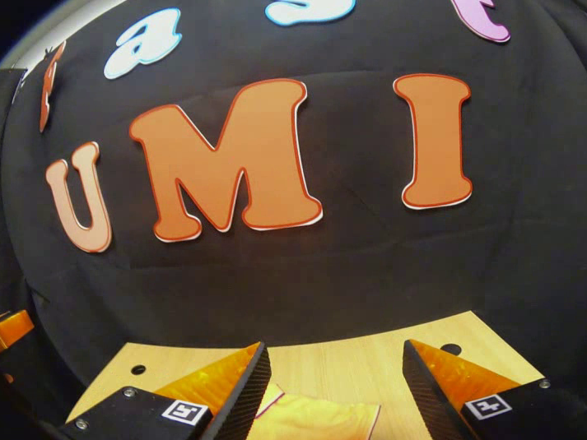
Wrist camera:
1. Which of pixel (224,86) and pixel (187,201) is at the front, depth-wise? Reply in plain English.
That would be pixel (224,86).
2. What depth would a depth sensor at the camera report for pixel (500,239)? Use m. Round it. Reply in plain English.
About 0.47 meters.
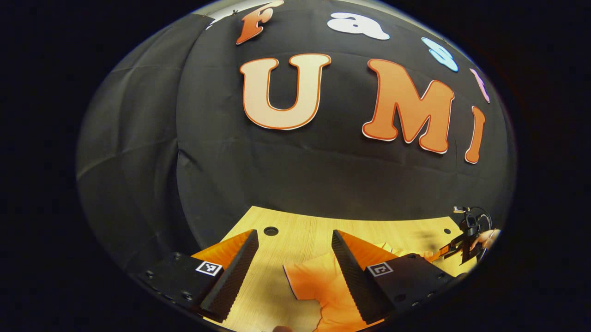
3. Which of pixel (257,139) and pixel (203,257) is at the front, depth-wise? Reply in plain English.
That would be pixel (203,257).
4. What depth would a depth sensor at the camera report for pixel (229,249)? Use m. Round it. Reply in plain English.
About 0.10 meters.
